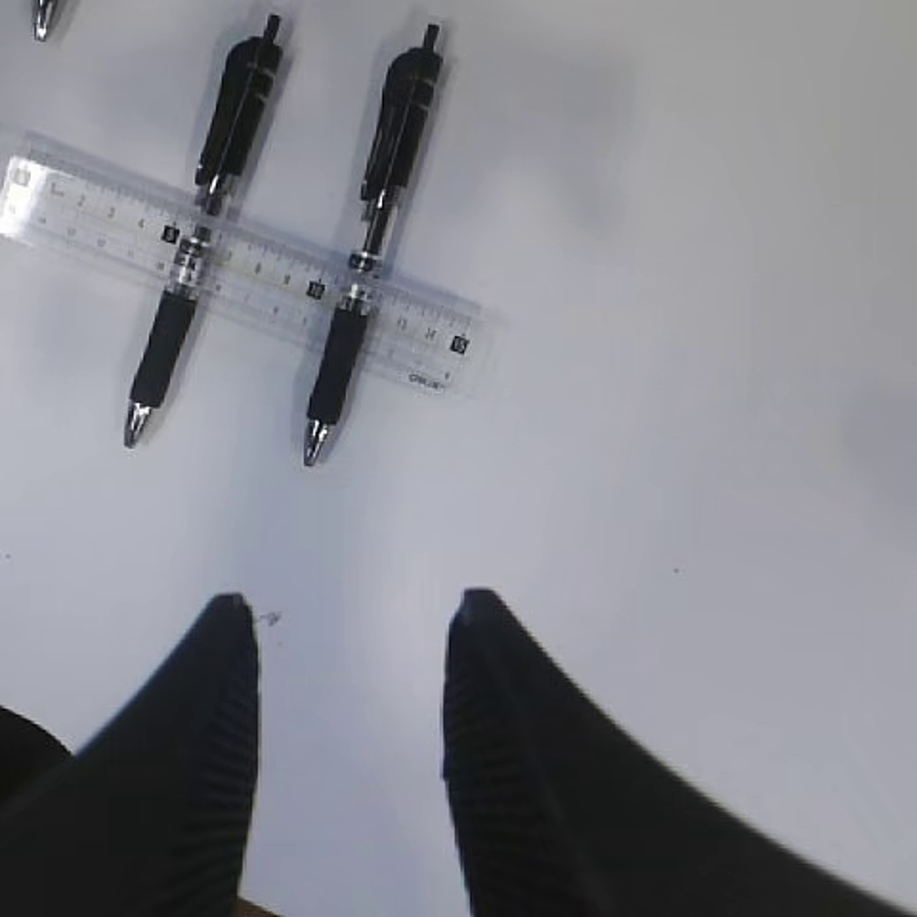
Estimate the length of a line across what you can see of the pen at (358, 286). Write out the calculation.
True size ~ 13.7 cm
Opposite edges: (315, 462), (419, 46)
Size in pixels = sqrt((419 - 315)**2 + (462 - 46)**2) = 429 px
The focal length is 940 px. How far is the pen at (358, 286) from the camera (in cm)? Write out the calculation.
Distance = focal length * true size / size in pixels = 940 * 13.7 / 429 = 30.0 cm
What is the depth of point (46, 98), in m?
0.310
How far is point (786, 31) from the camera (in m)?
0.301
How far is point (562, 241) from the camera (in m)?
0.311
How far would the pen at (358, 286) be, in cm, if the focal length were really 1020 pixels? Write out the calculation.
Distance = focal length * true size / size in pixels = 1020 * 13.7 / 429 = 32.6 cm
